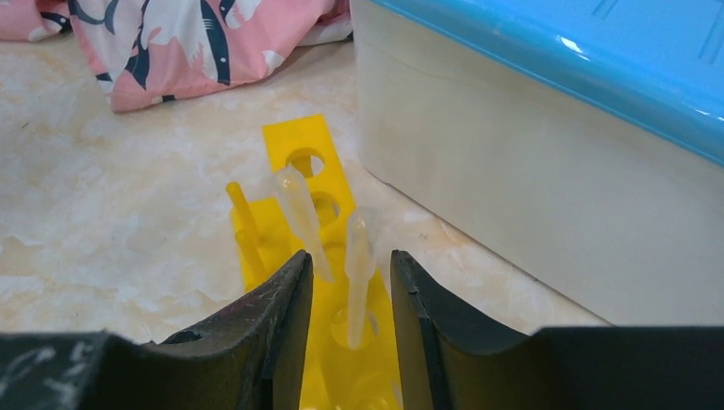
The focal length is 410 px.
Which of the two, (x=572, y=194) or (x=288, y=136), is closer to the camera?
(x=572, y=194)

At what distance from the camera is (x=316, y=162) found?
24.1cm

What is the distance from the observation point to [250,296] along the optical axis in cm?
9.9

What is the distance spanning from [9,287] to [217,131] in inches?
7.31

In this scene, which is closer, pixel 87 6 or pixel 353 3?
pixel 353 3

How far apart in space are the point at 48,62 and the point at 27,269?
228 mm

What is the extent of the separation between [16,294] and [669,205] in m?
0.39

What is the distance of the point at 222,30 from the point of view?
36.1cm

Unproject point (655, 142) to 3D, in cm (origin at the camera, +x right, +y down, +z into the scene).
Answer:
(11.5, -2.4, 15.6)

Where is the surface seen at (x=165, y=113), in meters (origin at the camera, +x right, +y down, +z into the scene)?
(-0.178, -0.083, 0.368)

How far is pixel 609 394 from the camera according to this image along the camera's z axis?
1.21 inches

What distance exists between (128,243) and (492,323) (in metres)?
0.29

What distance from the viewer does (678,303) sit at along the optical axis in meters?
0.22

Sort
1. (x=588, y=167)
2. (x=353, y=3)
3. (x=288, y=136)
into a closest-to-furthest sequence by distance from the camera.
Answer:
(x=588, y=167) < (x=353, y=3) < (x=288, y=136)

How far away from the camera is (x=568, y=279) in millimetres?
267

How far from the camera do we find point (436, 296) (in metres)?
0.10

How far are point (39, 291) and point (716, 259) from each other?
397 mm

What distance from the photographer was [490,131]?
0.21 m

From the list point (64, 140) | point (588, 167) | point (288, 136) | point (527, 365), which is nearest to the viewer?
point (527, 365)

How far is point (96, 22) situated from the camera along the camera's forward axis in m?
0.39

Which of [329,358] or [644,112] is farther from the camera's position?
[329,358]

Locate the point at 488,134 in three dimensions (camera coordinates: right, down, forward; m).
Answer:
(0.067, -0.037, 0.215)

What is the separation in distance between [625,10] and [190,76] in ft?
1.09
